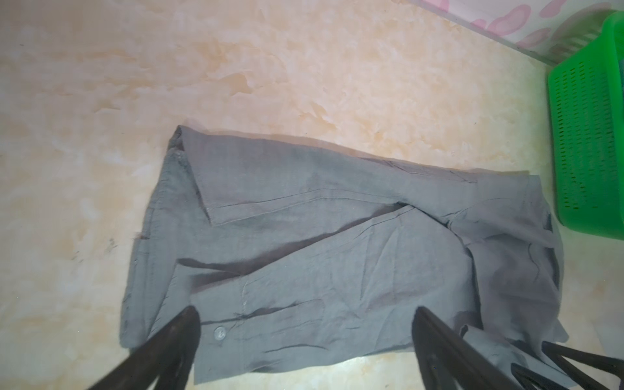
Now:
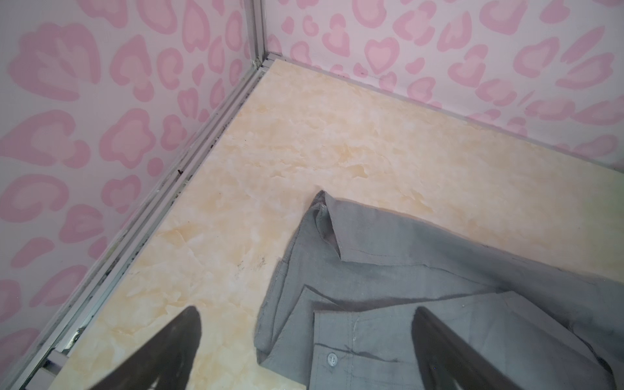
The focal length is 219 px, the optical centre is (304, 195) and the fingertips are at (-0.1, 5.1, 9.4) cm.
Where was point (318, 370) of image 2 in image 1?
[204, 349]
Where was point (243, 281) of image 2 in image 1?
[87, 277]
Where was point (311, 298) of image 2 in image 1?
[188, 273]
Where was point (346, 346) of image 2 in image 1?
[236, 314]
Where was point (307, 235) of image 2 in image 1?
[172, 193]
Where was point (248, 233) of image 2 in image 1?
[77, 210]
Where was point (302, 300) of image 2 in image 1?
[177, 279]
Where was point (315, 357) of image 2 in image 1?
[200, 339]
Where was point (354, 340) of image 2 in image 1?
[245, 304]
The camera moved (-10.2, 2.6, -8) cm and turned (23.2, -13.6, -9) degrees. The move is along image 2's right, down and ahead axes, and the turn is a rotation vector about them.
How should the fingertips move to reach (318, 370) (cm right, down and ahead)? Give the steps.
In image 1: (204, 349)
Lens distortion: small
With the camera's turn undone = (204, 349) rotated by (-23.2, 13.6, 9) degrees = (193, 486)
Shift in x = 193 − 318 = -125 px
Pixels from centre = 193 − 304 = -111 px
Depth = (focal length × move right − pixels from centre × move ahead) / shift = (219 × (-10.2) − (-111) × (-8)) / (-125) = (-2233.8 − 888) / (-125) = -3121.8 / (-125) = 25.0 cm
Right of the camera ≈ 1.7 cm
Down from the camera ≈ 18.7 cm
Offset = (right, down, depth) − fingertips = (1.7, 18.7, 25.0) − (-0.1, 5.1, 9.4) = (1.8, 13.6, 15.6) cm
Between the fingers? no
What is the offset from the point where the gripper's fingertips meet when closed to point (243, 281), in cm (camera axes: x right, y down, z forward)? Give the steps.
In image 1: (87, 277)
Lens distortion: small
With the camera's turn undone = (87, 277) rotated by (-23.2, 13.6, 9) degrees = (124, 335)
Shift in x = 124 − 243 = -119 px
Pixels from centre = 124 − 304 = -180 px
Depth = (focal length × move right − pixels from centre × move ahead) / shift = (219 × (-10.2) − (-180) × (-8)) / (-119) = (-2233.8 − 1440) / (-119) = -3673.8 / (-119) = 30.9 cm
Right of the camera ≈ -8.5 cm
Down from the camera ≈ 11.3 cm
Offset = (right, down, depth) − fingertips = (-8.5, 11.3, 30.9) − (-0.1, 5.1, 9.4) = (-8.4, 6.2, 21.5) cm
Between the fingers? no
